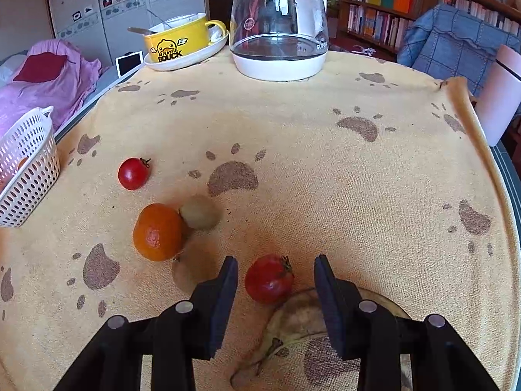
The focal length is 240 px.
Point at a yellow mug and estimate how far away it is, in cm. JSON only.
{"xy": [179, 41], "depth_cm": 32.9}
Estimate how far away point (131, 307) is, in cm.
13.3
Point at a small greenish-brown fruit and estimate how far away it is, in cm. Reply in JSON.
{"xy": [199, 212], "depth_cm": 15.8}
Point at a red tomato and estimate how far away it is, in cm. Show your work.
Pixel: (269, 283)
Edge pixels: (245, 274), (292, 283)
Apparent size = √((292 − 245)² + (283 − 274)²) = 48 px
Real size ≈ 2.8 cm
Depth = focal length × real size / apparent size = 240 × 2.8 / 48 = 14.0 cm
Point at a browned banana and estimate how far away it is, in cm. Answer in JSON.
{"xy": [297, 321], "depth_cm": 11.5}
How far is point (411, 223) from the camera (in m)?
0.171
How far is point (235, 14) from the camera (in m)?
0.268
